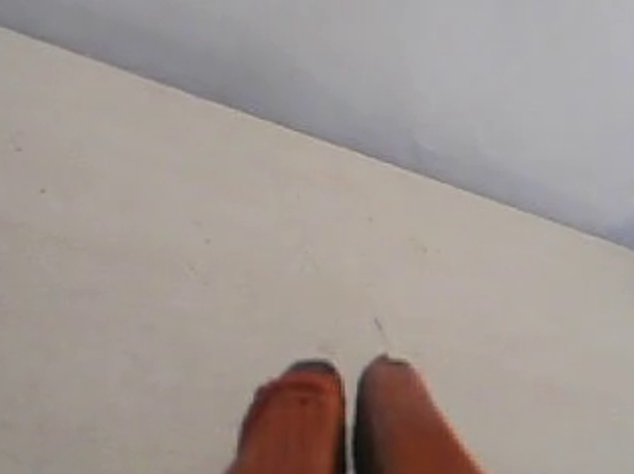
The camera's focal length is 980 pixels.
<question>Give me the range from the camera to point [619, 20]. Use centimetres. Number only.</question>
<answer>73.5</answer>
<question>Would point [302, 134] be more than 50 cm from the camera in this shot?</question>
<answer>Yes.</answer>
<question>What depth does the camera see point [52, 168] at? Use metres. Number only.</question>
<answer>0.512</answer>
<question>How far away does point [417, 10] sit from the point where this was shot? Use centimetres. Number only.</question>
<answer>68.8</answer>
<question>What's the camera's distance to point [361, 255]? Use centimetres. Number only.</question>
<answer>63.3</answer>
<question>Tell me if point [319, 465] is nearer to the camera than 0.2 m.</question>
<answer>Yes.</answer>
